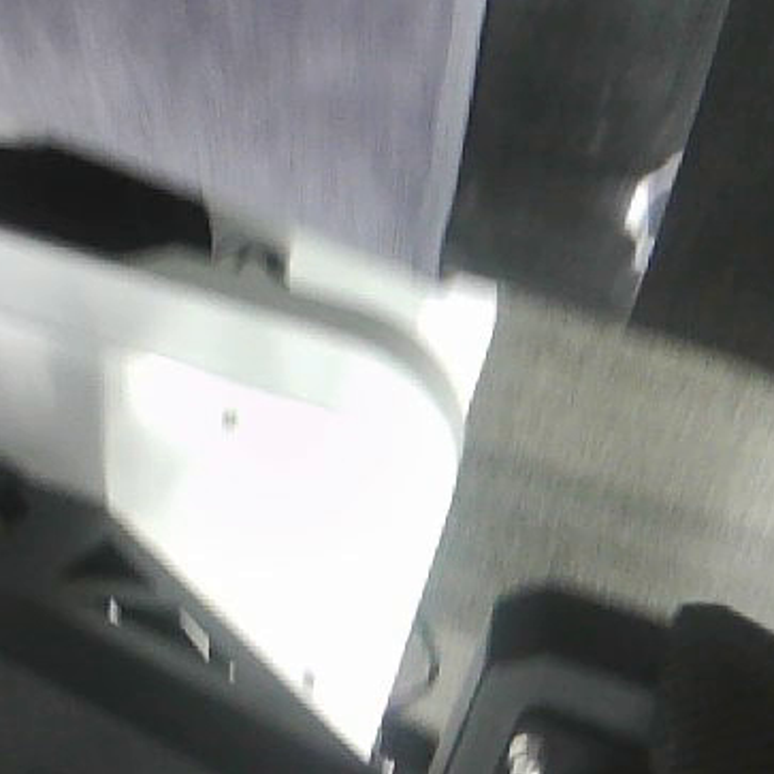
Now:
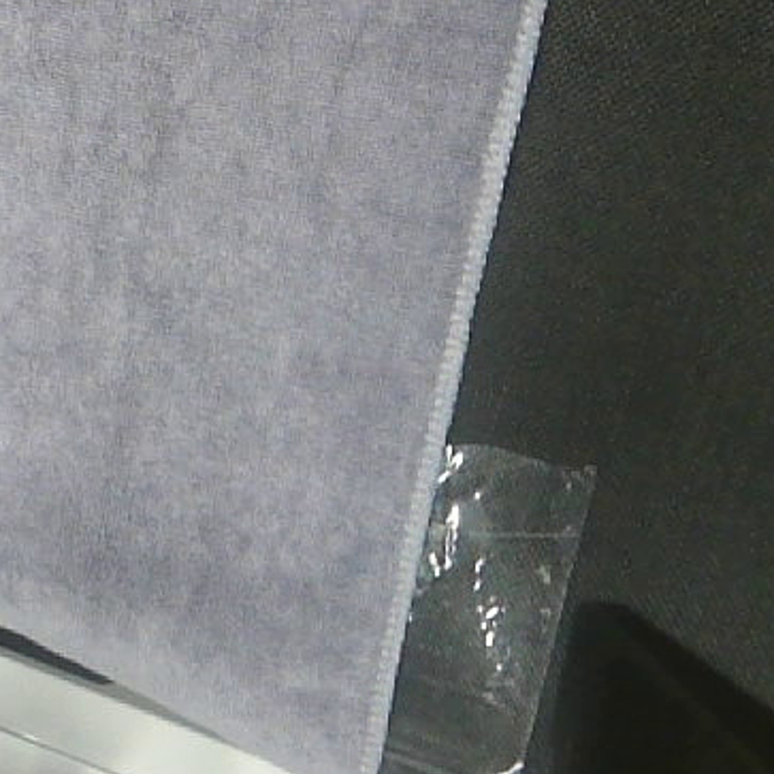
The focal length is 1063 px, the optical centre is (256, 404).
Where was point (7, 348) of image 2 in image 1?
out of view
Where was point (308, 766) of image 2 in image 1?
[348, 217]
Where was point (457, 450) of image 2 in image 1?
out of view
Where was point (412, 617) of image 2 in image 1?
out of view
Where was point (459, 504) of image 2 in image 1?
out of view
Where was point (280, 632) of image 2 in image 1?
[294, 0]
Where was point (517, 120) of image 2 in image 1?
out of view
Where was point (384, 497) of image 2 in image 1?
out of view
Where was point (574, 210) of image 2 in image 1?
out of view
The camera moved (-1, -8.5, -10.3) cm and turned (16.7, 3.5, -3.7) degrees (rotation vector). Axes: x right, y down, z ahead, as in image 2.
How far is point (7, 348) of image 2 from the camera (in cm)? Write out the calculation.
Same point in image 1: out of view, so can't triangulate
Estimated depth ≈ 33.1 cm
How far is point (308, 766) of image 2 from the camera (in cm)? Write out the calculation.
Same point in image 1: (348, 217)
Lens distortion: small
With the camera's turn undone = (348, 217) rotated by (-16.7, -3.5, 3.7) degrees = (284, 533)
Parallax in y = 533 - 766 = -233 px
Pixels from centre = 533 - 404 = 129 px
Depth = (focal length * move down - pixels from centre * move ahead) / parallax = (1063 * (-8.5) - 129 * (-10.3)) / (-233) = (-9035.5 - (-1328.7)) / (-233) = -7706.8 / (-233) = 33.1 cm
